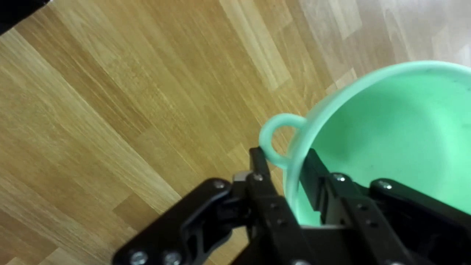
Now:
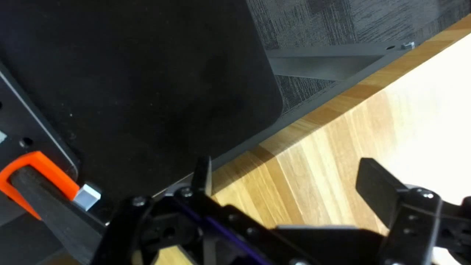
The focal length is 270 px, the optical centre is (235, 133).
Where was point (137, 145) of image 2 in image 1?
out of view
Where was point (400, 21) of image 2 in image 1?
out of view
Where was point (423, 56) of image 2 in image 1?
out of view
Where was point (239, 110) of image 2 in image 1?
out of view
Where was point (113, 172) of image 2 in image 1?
out of view
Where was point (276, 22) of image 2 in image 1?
out of view
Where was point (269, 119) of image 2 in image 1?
out of view
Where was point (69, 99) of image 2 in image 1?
out of view
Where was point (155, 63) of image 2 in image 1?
out of view
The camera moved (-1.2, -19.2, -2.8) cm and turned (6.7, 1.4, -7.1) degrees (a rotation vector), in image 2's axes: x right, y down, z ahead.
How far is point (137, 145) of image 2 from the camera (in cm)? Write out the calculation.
Match in image 1: out of view, so can't triangulate
Depth by eye ≈ 21.1 cm
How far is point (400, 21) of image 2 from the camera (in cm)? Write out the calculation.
Match in image 1: out of view, so can't triangulate
Depth by eye ≈ 134.2 cm
